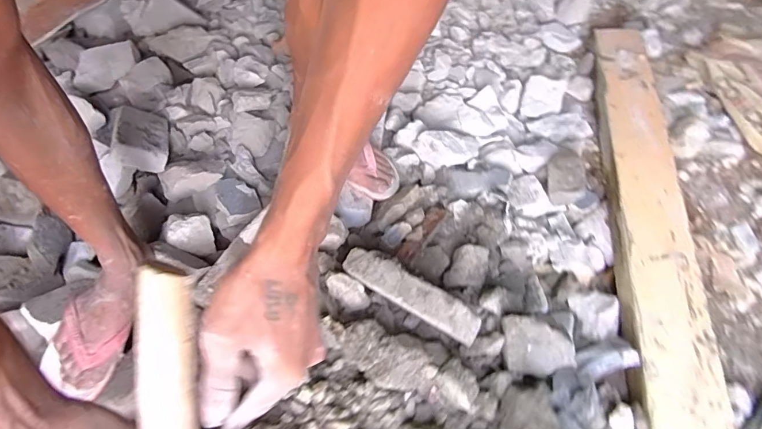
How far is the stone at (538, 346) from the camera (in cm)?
66.6
